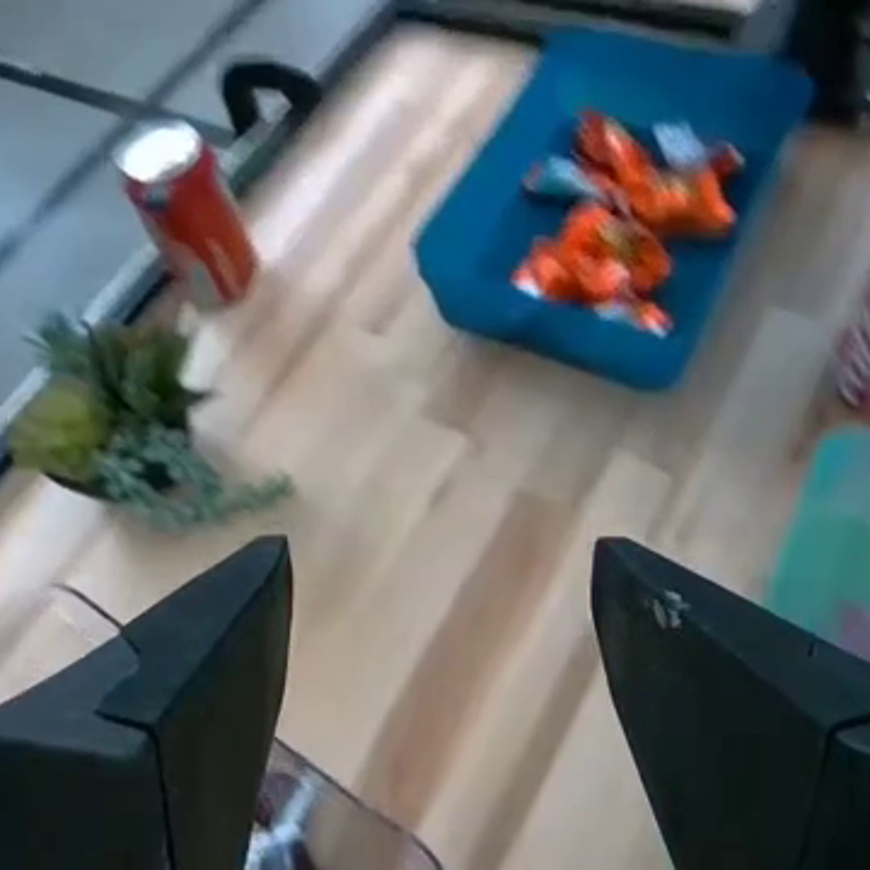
estimated depth of the small green plant @ (97, 433):
0.463 meters
the small green plant @ (97, 433) lateral displacement:
left by 0.178 meters
